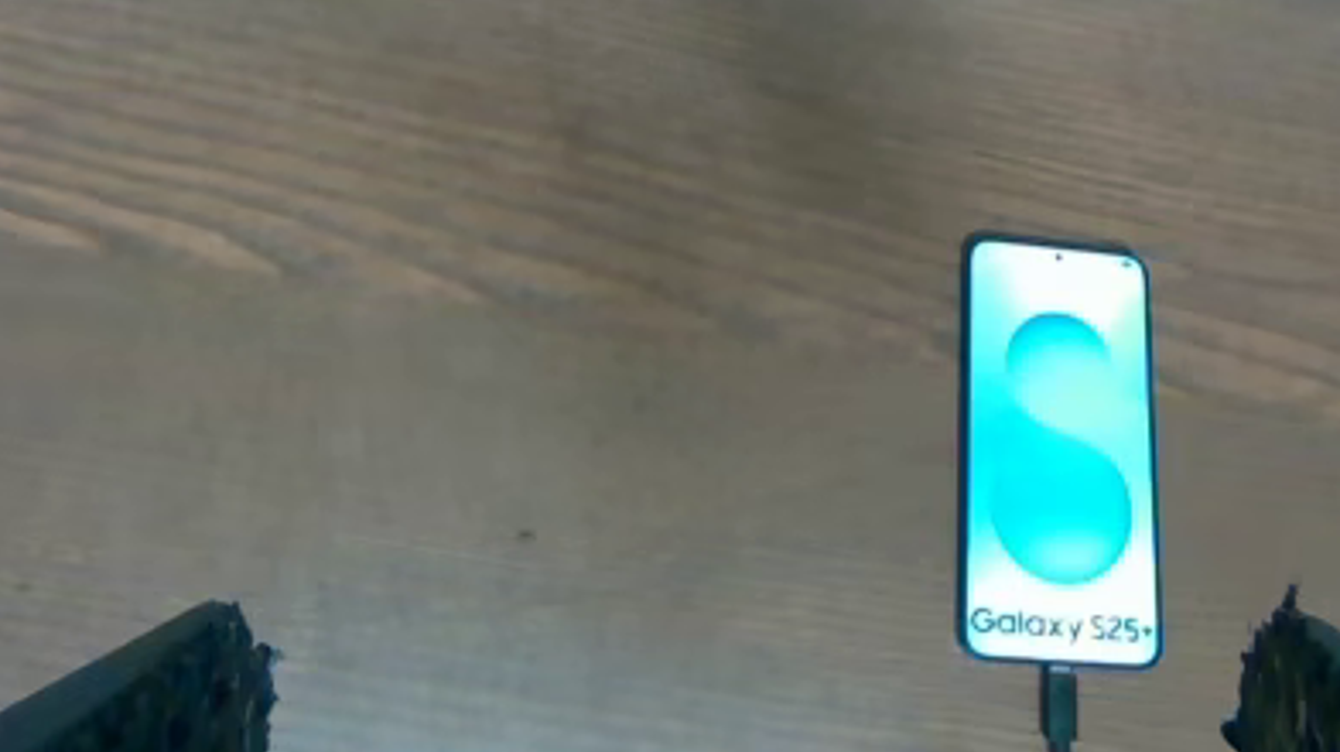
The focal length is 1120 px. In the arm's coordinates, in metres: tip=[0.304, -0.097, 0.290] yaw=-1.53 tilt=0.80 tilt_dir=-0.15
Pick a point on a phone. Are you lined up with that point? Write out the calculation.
Phone: pixel (1064, 603)
Going straight down, the gripper lands at: (586, 659)
Gap right in the picture ≈ 0.169 m
Gap up in the picture ≈ 0.021 m
Picture right, in the arm's axes = (cos(yaw), sin(yaw)) = (cos(-1.53), sin(-1.53)) = (0.041, -0.999)
Picture up, in the arm's axes = (-sin(yaw), cos(yaw)) = (0.999, 0.041)
Move = gap right × picture right + gap up × picture up = 0.169 × (0.041, -0.999) + 0.021 × (0.999, 0.041) = (0.028, -0.168) m
Target = tip + move = (0.304, -0.097) + (0.028, -0.168) = (0.332, -0.265) m
Length of the move = √(0.028² + (-0.168)²) = 0.170 m
Lined up (within 0.02 m)? 0.170 ≥ 0.02, so no
